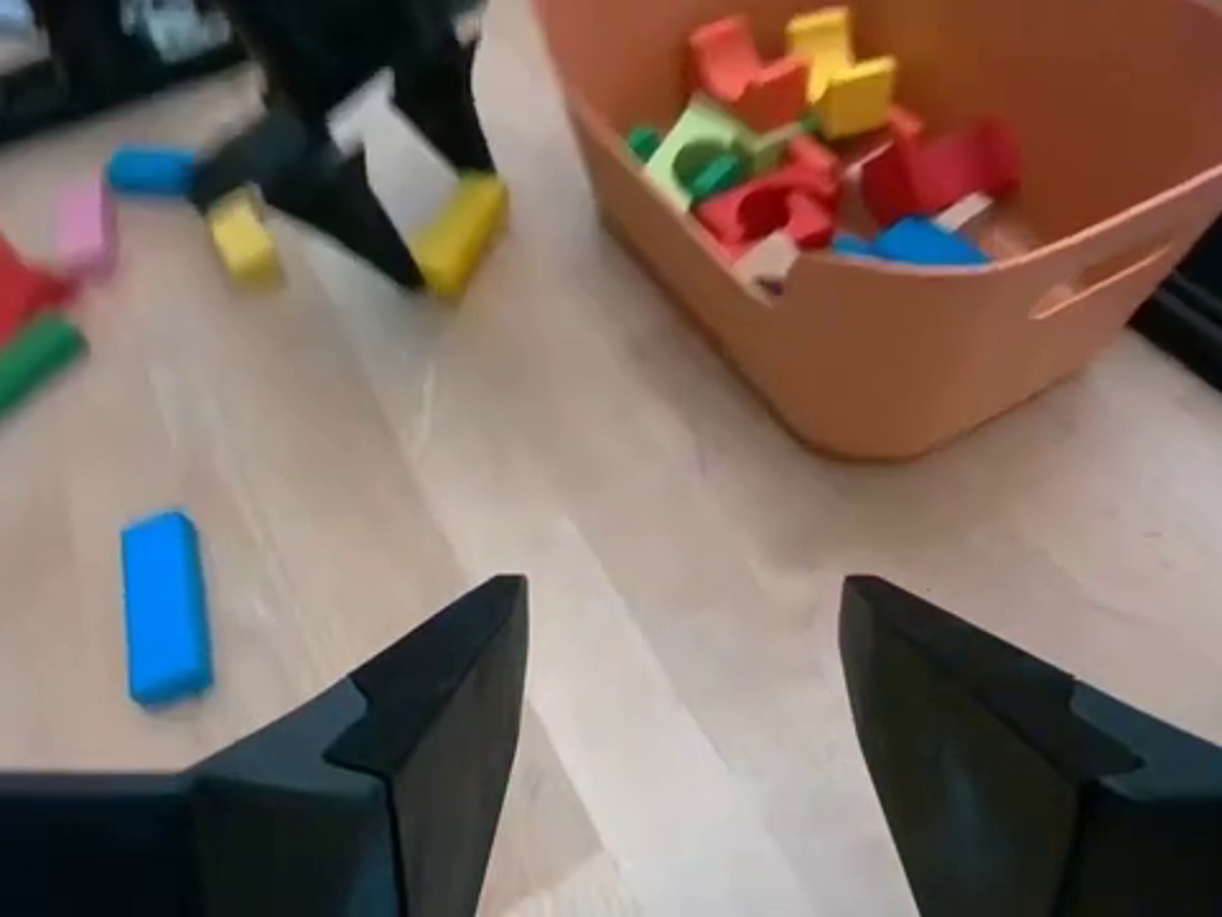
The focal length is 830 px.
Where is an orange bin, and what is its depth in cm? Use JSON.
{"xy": [1151, 92], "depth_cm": 30.7}
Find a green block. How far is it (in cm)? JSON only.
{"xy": [49, 342], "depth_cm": 39.8}
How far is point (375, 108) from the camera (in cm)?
51.7
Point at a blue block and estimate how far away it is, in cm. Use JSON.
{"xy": [169, 627], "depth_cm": 30.2}
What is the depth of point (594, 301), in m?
0.398
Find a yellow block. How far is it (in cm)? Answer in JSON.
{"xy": [451, 245], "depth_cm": 39.6}
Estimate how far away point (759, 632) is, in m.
0.293
